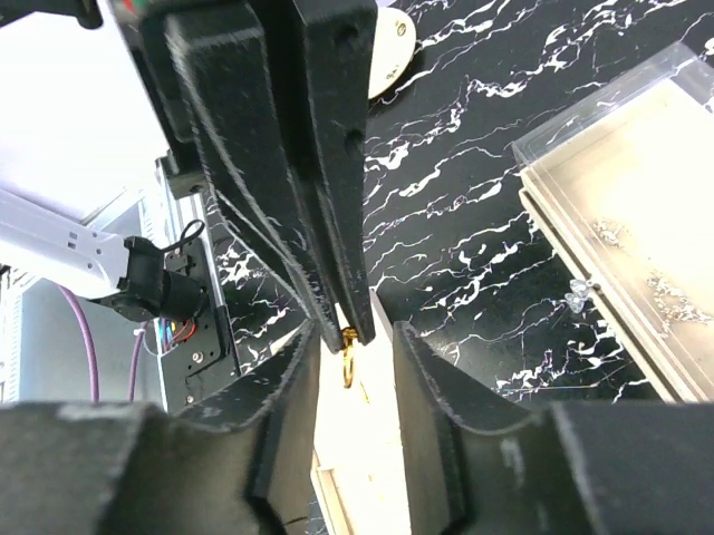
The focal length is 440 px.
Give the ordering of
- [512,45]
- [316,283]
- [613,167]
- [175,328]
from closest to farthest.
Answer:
[316,283] → [613,167] → [512,45] → [175,328]

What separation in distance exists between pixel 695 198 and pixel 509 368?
0.202 metres

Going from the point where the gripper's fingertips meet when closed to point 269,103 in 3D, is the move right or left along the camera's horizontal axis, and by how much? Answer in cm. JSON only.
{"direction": "left", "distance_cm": 2.4}

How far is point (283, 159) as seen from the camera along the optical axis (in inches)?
5.31

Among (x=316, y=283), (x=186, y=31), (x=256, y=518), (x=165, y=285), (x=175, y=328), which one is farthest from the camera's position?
(x=175, y=328)

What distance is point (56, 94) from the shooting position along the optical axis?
619 mm

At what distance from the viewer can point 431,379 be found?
9.2cm

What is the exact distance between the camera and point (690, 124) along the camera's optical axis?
34.8cm

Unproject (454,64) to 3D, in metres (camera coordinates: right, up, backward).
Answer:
(0.114, 0.255, -0.532)

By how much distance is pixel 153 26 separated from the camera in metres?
0.105

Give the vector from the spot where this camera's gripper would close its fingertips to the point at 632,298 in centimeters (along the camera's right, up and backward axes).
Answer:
(21.1, -0.1, -18.5)

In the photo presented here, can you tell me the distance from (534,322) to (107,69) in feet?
2.142

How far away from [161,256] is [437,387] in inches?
20.33

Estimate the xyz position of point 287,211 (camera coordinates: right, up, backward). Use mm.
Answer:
(-24, 20, -142)

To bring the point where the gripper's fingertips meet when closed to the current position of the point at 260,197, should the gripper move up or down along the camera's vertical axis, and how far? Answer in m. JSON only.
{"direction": "up", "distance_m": 0.043}

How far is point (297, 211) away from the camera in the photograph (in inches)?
5.62

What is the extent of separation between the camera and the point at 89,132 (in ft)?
2.247

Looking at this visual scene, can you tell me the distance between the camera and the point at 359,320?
0.556 ft

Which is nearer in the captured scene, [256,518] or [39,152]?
[256,518]

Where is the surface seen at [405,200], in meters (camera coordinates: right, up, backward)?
(0.051, 0.084, -0.507)

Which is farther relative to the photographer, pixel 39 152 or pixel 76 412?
pixel 39 152

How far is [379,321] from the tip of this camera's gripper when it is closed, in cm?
30.6

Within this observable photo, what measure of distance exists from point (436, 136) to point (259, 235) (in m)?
0.407

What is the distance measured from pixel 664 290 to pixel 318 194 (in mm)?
303

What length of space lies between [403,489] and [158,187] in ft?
2.013

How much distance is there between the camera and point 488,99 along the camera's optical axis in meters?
0.496

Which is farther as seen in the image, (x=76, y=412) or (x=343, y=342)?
(x=343, y=342)
